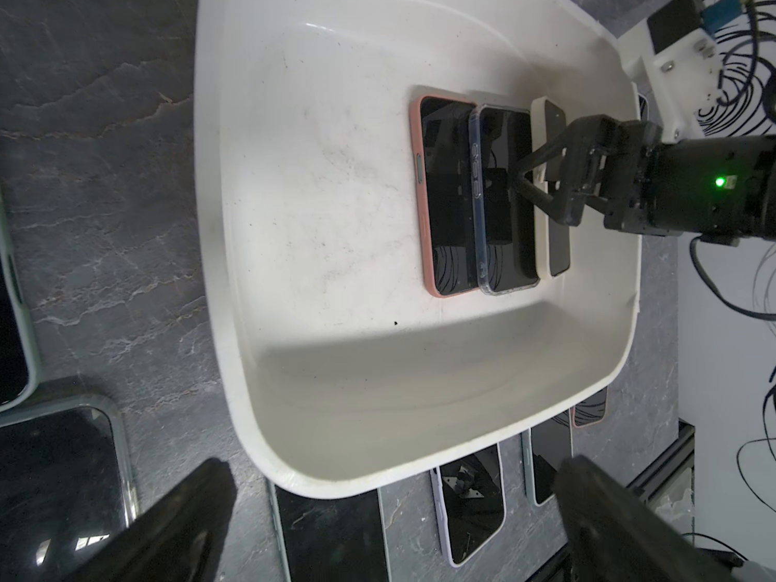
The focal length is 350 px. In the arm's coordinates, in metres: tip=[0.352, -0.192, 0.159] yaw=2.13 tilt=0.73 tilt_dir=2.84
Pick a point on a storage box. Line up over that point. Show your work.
Storage box: pixel (329, 228)
Spot straight below the gripper: (262, 356)
Gap right in the picture ~ 0.044 m
Gap up in the picture ~ 0.076 m
Picture right, in the arm's axes = (cos(yaw), sin(yaw)) = (cos(2.13), sin(2.13)) = (-0.531, 0.848)
Picture up, in the arm's axes = (-sin(yaw), cos(yaw)) = (-0.848, -0.531)
Move = gap right * picture right + gap up * picture up = 0.044 * (-0.531, 0.848) + 0.076 * (-0.848, -0.531) = (-0.088, -0.003) m
New position = tip + move = (0.352, -0.192) + (-0.088, -0.003) = (0.264, -0.195) m
Distance to move = sqrt((-0.088)**2 + (-0.003)**2) = 0.088 m
Lined up before the move (within 0.02 m)? 0.088 >= 0.02, so no
